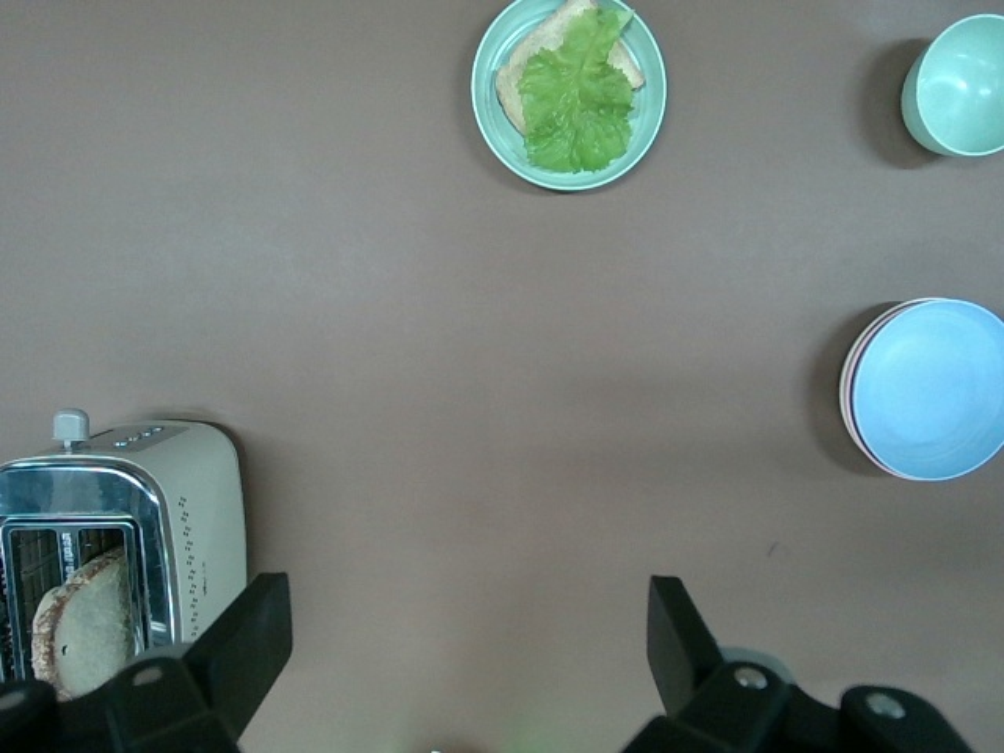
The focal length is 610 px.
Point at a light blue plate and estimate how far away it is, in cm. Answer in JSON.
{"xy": [929, 377], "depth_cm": 67.1}
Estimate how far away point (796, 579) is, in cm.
71.6
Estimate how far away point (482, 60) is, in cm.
60.0
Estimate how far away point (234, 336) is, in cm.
63.8
